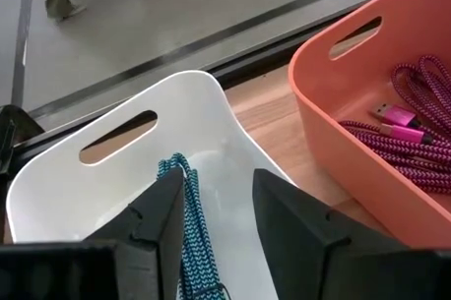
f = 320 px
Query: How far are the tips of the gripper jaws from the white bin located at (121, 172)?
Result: Around 5.0 in.
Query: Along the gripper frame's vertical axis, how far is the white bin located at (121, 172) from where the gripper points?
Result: 2.0 in down.
